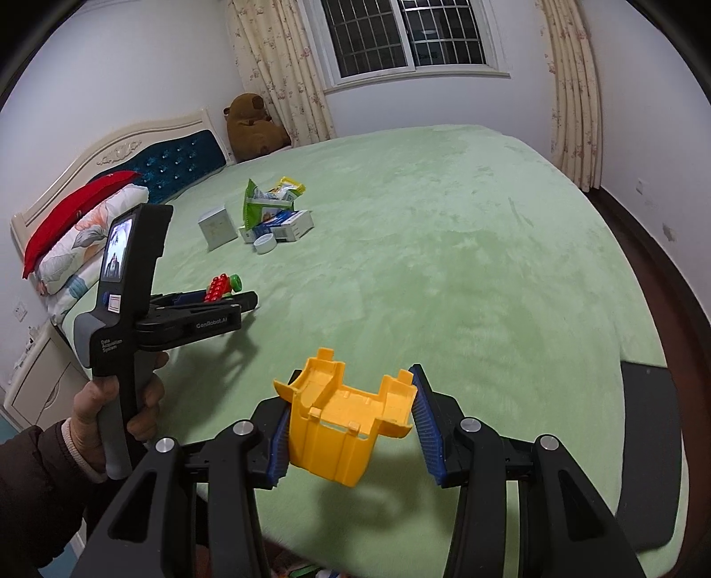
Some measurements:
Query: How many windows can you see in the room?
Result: There is one window.
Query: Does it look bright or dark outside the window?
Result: Dark outside
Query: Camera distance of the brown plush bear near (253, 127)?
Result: 72.3 inches
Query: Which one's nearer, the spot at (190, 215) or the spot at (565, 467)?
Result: the spot at (565, 467)
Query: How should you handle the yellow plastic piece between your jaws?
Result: Hold it firmly enough that it doesn't slip, but don't squeeze so hard that its thin plastic walls bend or crack.
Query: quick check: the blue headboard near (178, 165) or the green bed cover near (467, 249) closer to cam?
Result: the green bed cover
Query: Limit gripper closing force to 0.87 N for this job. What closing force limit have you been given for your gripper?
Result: 0.87 N
